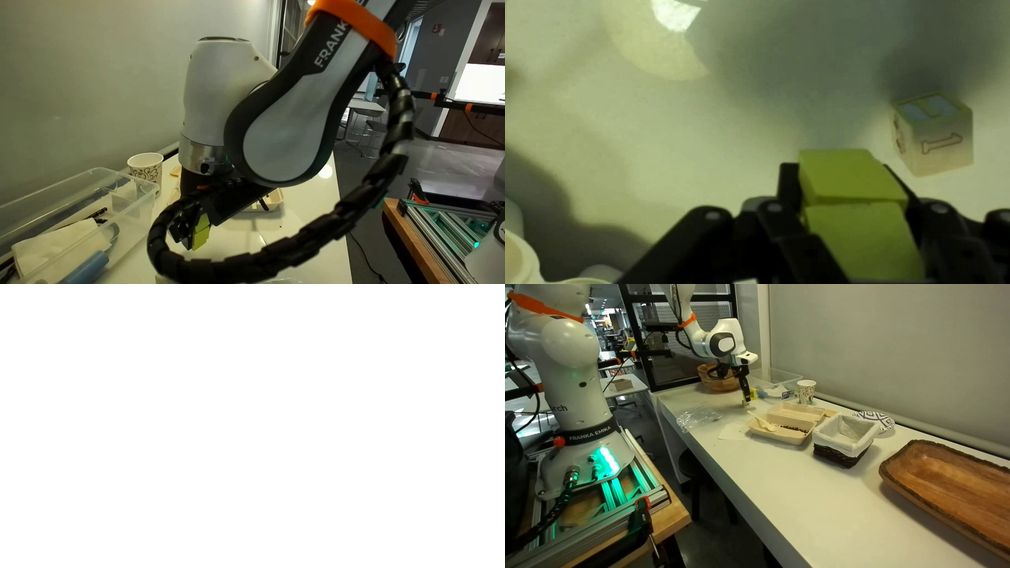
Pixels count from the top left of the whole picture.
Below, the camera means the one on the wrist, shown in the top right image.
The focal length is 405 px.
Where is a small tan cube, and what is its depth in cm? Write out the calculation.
Pixel: (932, 137)
Edges: (926, 94), (944, 172)
Apparent size = sqrt((944 - 926)**2 + (172 - 94)**2) = 80 px
Real size ~ 4.0 cm
Distance = focal length * real size / apparent size = 405 * 4.0 / 80 = 20.2 cm
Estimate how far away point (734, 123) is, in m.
0.213
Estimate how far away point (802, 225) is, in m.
0.118
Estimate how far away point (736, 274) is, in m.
0.119
